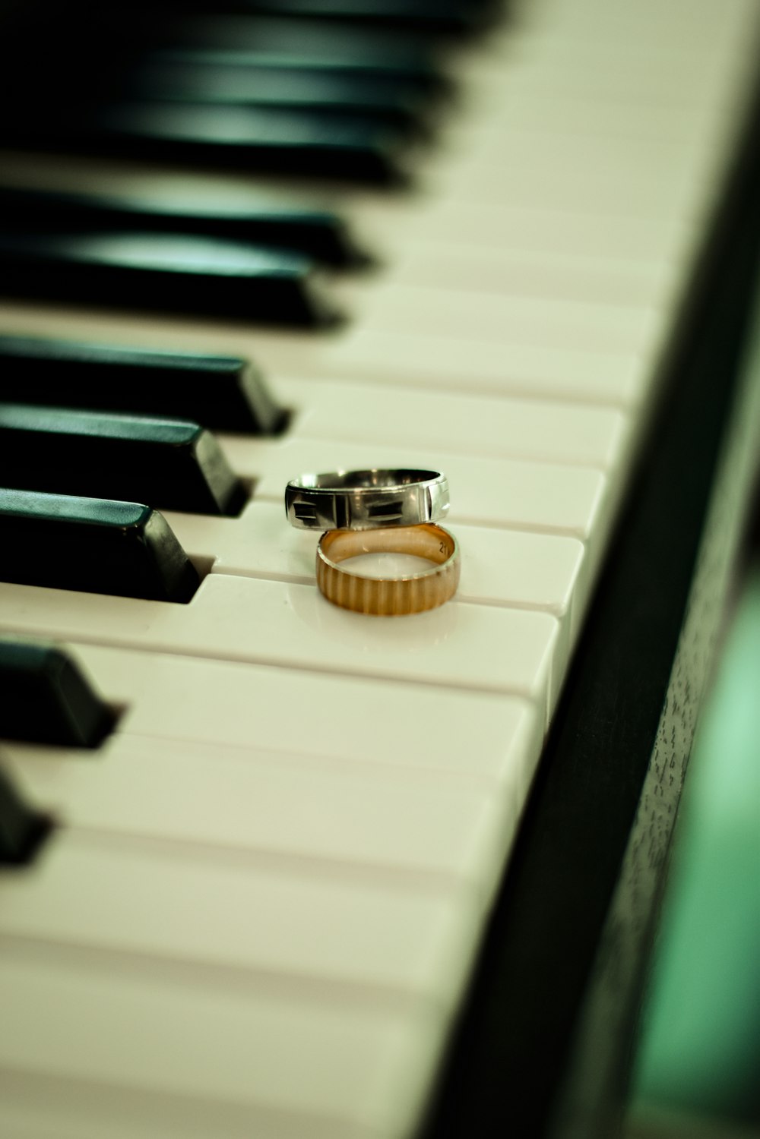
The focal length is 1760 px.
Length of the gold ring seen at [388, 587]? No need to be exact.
0.02 m

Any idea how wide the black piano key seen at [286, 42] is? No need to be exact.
0.01 m

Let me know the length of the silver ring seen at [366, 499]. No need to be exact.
0.02 m

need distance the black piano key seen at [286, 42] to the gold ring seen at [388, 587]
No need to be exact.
0.23 m

